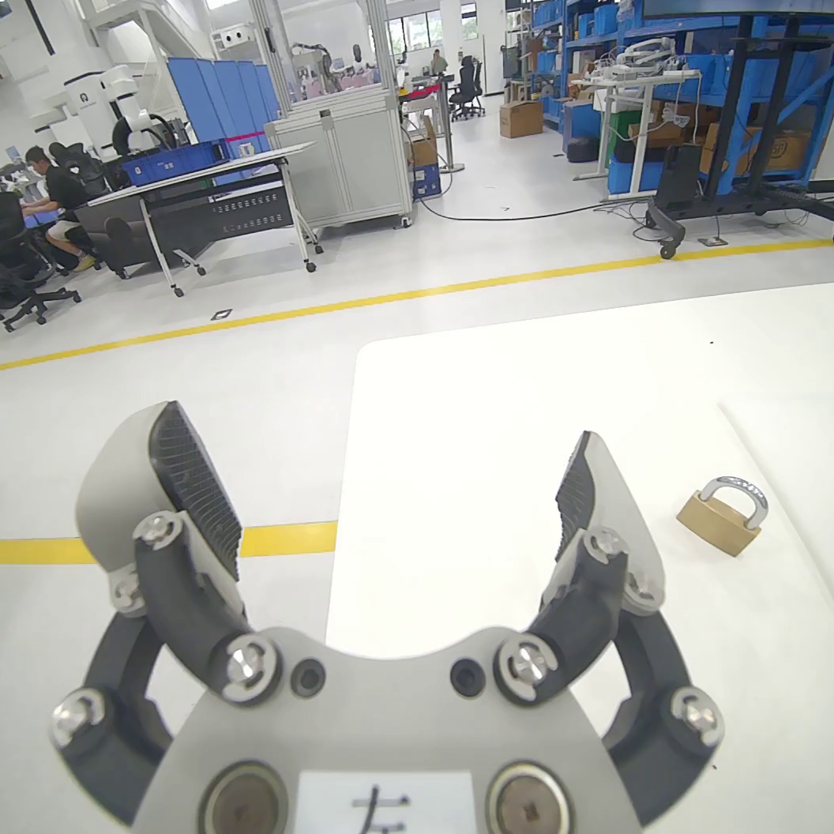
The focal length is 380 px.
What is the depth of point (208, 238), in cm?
273.4
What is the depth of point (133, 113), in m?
2.869
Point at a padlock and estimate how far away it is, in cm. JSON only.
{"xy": [723, 516], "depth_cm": 24.8}
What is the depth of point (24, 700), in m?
0.945
